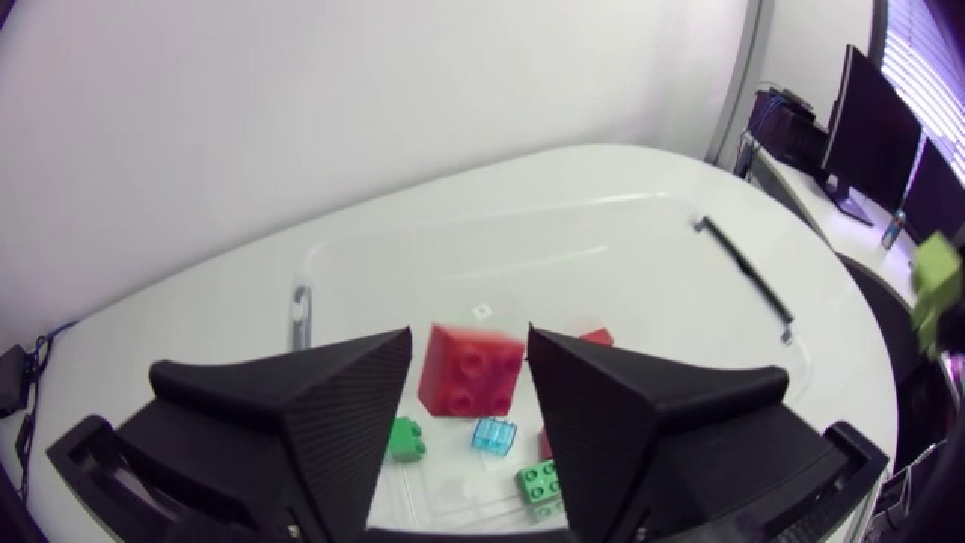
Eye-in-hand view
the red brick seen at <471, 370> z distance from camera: 10cm
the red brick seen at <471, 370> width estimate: 3cm
